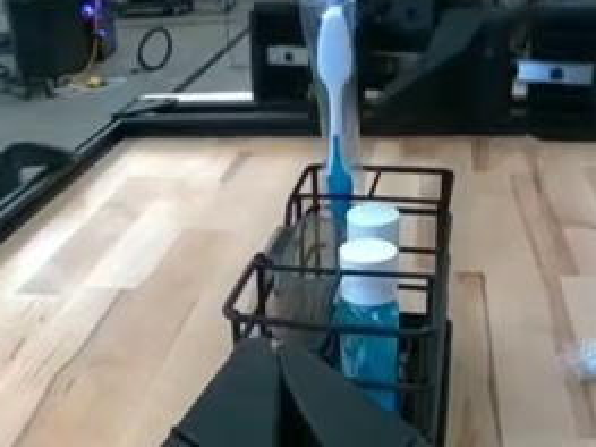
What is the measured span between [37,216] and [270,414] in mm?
587

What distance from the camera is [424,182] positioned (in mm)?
657

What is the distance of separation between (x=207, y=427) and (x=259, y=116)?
0.741 metres

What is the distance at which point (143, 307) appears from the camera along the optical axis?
481 millimetres

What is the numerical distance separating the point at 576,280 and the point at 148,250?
0.299m

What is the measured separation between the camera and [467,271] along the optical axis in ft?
1.688

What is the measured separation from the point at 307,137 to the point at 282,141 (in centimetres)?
2.7

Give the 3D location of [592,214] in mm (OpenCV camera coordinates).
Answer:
(220, -6, 587)

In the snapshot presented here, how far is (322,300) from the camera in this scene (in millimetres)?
334

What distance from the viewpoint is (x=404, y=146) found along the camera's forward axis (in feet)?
2.438

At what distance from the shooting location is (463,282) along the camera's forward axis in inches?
19.62

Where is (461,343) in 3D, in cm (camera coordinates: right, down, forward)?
(9.2, 7.0, 43.5)

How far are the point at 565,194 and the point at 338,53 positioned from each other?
0.347m

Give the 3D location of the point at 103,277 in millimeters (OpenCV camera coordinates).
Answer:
(-142, 39, 519)

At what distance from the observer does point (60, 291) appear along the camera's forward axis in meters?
0.503

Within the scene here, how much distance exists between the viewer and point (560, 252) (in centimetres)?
53.4

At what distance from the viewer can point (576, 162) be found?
2.255 ft

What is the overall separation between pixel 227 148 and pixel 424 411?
0.497 m
